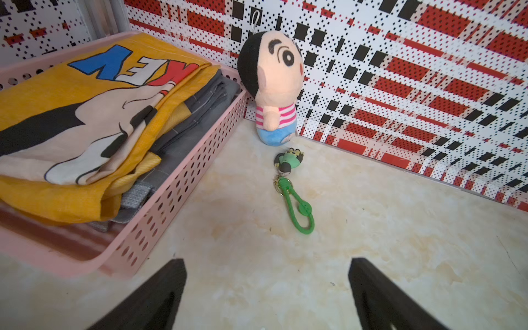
Based on this photo, what's the distance between the plush doll at pixel x=270, y=58 and the pink perforated basket at pixel x=66, y=260?
=> 27.3 centimeters.
Give me the width of the plush doll at pixel x=270, y=58, please.
=> 8.5 centimeters.
Identify the one closer to the camera: the green keychain at pixel x=288, y=159 or the plush doll at pixel x=270, y=58.
=> The plush doll.
